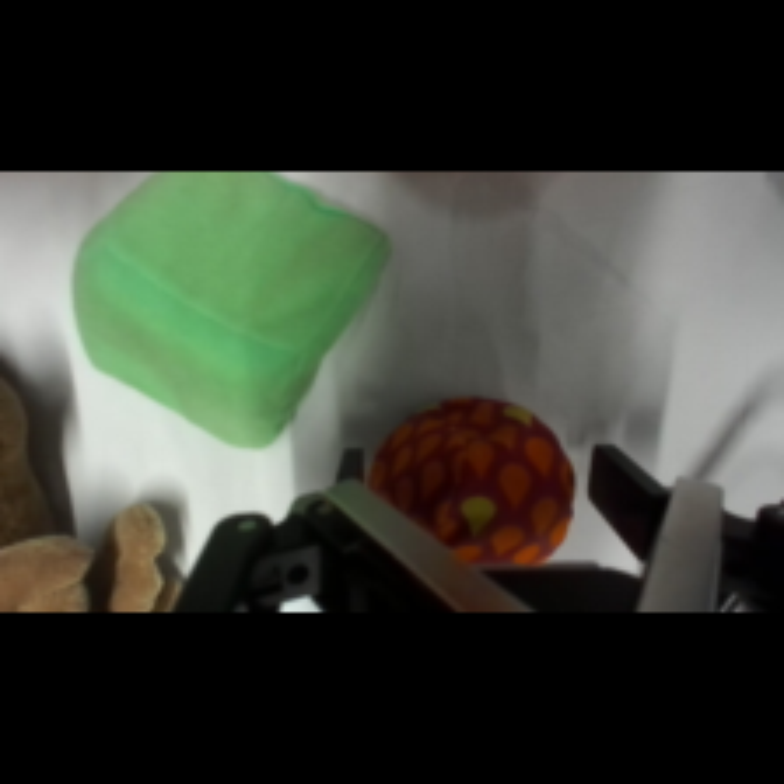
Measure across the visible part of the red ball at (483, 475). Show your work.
Actual size ≈ 6.6 cm
Edge pixels: (411, 418), (562, 538)
Apparent size = √((562 − 411)² + (538 − 418)²) = 193 px
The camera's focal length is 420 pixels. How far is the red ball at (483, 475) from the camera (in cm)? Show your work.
Depth = focal length × actual size ÷ apparent size = 420 × 6.6 ÷ 193 = 14.4 cm
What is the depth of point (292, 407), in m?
0.156
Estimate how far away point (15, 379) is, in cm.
17.8
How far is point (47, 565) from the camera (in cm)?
15.3
